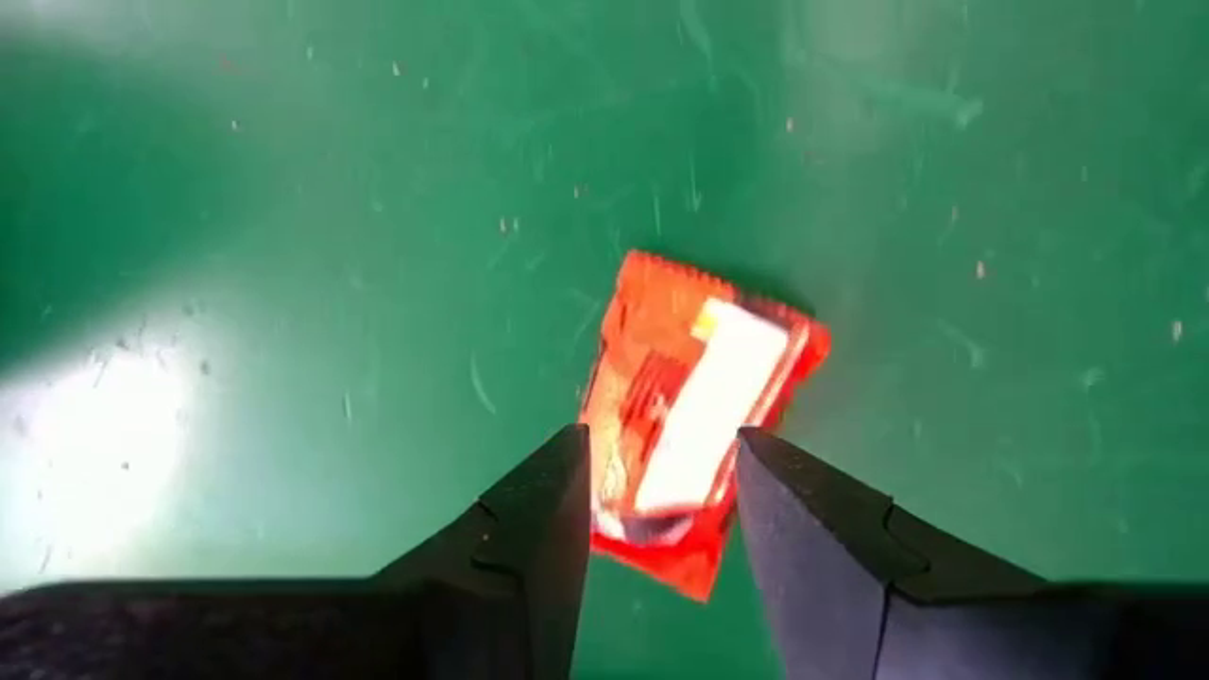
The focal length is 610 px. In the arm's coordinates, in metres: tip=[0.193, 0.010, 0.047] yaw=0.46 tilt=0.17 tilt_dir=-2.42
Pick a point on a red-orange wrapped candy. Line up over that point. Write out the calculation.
Red-orange wrapped candy: at (703, 378)
Spot straight below the gripper: (679, 365)
Gap right in the image ≈ 0.005 m
Gap up in the image ≈ -0.003 m
Image right, in the arm's axes = (cos(yaw), sin(yaw)) = (cos(0.46), sin(0.46)) = (0.896, 0.444)
Image up, in the arm's axes = (-sin(yaw), cos(yaw)) = (-0.444, 0.896)
Move = gap right × image right + gap up × image up = 0.005 × (0.896, 0.444) + (-0.003) × (-0.444, 0.896) = (0.006, 0.000) m
Goal = tip + move = (0.193, 0.010) + (0.006, 0.000) = (0.199, 0.010) m
Length of the move = √(0.006² + 0.000²) = 0.006 m
Lined up already (within 0.02 m)? 0.006 < 0.02, so yes
